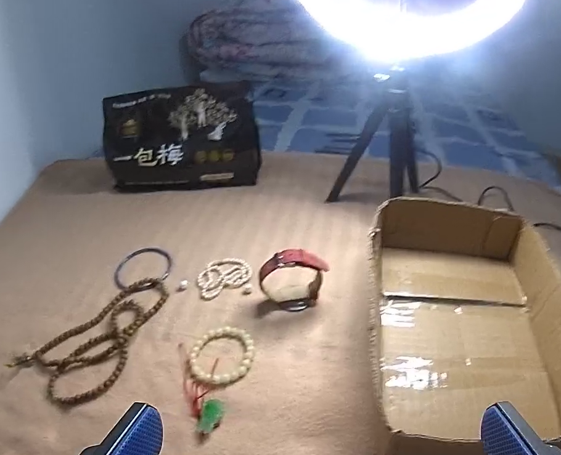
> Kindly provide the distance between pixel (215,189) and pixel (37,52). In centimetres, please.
50.6 cm
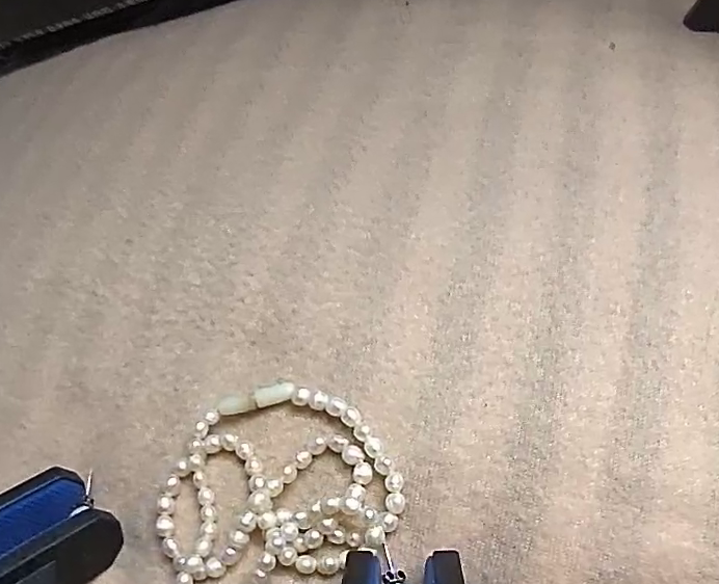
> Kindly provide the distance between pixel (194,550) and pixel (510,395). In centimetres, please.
7.7 cm
